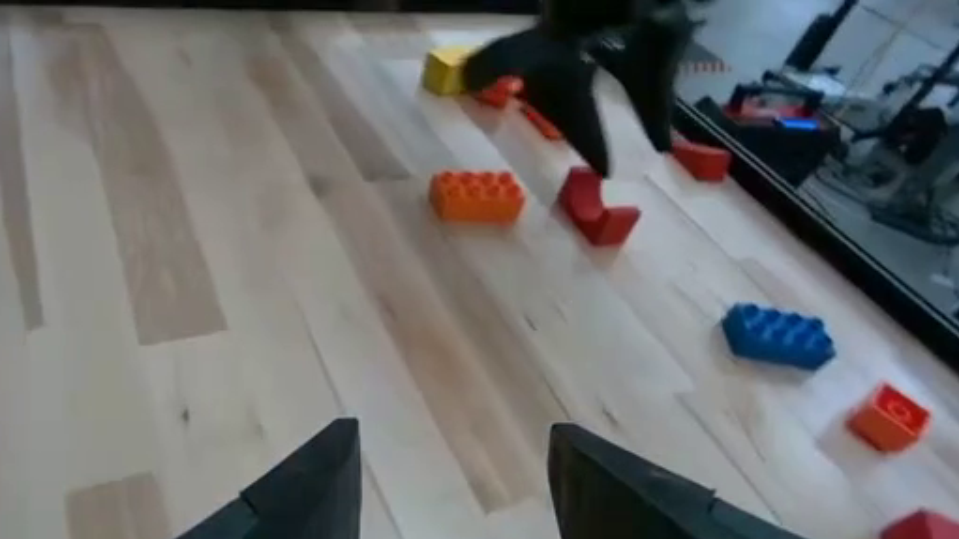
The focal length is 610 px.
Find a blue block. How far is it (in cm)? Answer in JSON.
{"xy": [774, 337], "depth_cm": 40.6}
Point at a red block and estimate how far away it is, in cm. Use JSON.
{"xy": [706, 160], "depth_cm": 55.4}
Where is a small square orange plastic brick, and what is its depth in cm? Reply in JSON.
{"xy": [473, 196], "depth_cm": 43.4}
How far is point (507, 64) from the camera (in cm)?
33.0
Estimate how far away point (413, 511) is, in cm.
29.0
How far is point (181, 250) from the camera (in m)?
0.371
